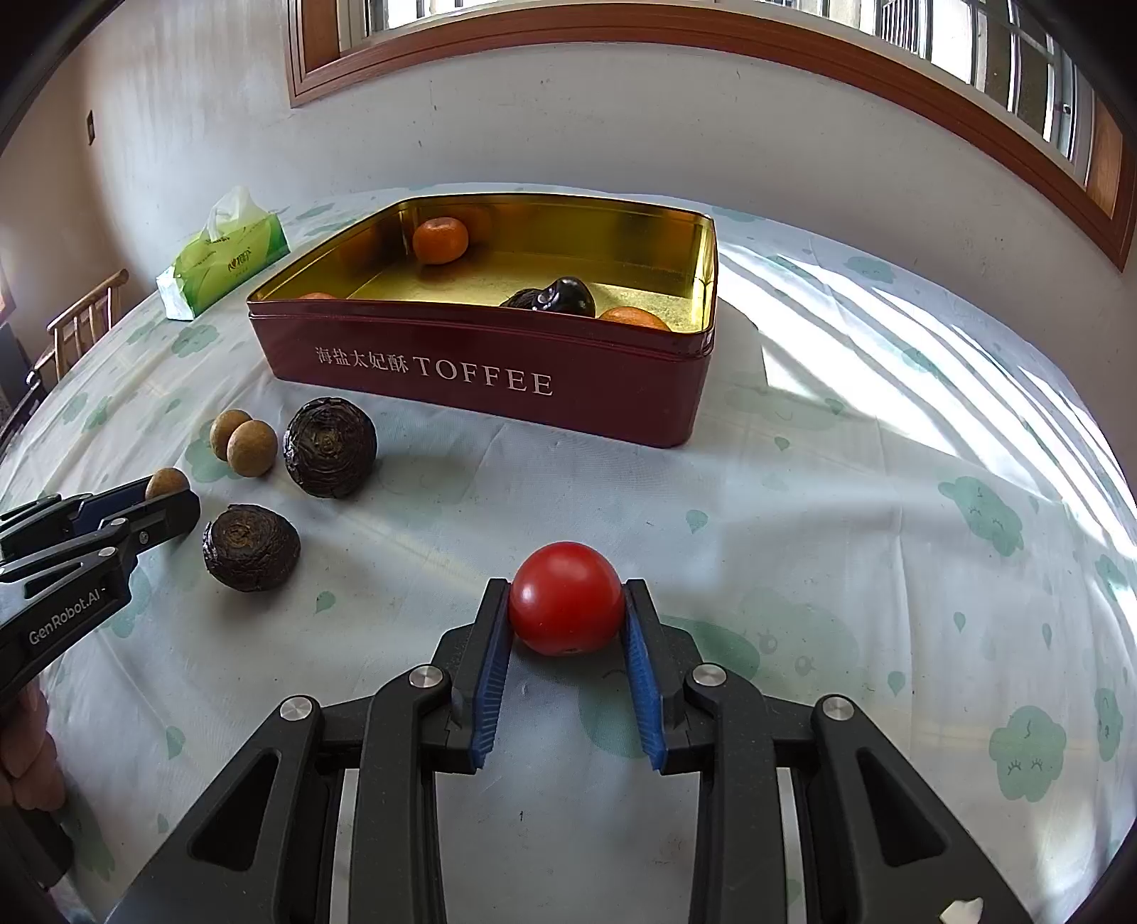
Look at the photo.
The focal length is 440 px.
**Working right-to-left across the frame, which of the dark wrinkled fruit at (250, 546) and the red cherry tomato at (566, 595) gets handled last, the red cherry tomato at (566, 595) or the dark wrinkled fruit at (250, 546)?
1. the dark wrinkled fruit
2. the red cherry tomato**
1

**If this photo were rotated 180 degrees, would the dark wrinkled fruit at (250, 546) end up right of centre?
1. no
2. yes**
2

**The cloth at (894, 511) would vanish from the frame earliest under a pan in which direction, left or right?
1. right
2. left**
2

